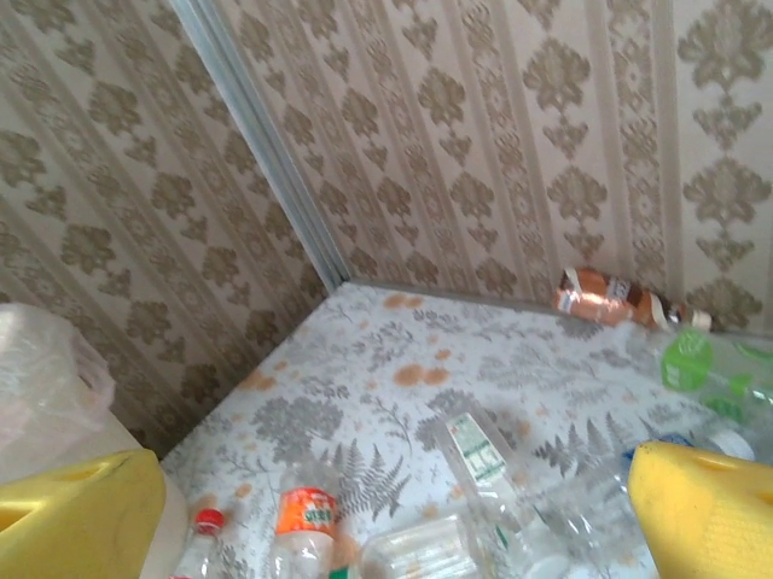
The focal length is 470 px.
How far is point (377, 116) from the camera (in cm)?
64.0
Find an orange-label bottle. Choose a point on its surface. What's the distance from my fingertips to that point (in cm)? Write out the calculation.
Where the fingertips would meet: at (396, 468), depth ~ 9.3 cm
Orange-label bottle: at (307, 509), depth ~ 45.8 cm
Forward = object depth - fingertip depth = 45.8 - 9.3 = 36.5 cm
Right of the fingertips ~ -8.2 cm
Down from the fingertips ~ 18.0 cm
Distance = sqrt(forward**2 + right**2 + down**2) = sqrt(36.5**2 + (-8.2)**2 + 18.0**2) = 41.5 cm
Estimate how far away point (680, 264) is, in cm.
50.9
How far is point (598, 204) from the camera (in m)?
0.525
